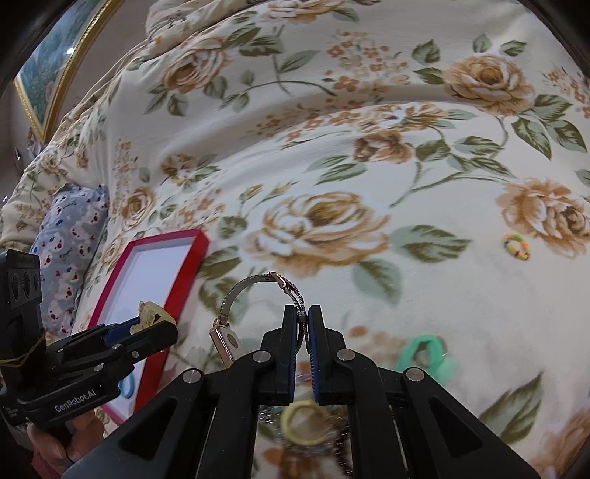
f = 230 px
1. Can you tell how far the point at (207,352) is from the camera? A rough figure will do. Say it as you would aloud.
Eight inches
2. So which is further, the point at (426,348) or the point at (332,139)?
The point at (332,139)
3. How far is the point at (384,104) from me, looking through this camera? A rough figure will do. Say it as you would aloud.
Twelve inches
4. Compare the depth of the point at (163,224) and the point at (302,398). Which is farther?
The point at (163,224)
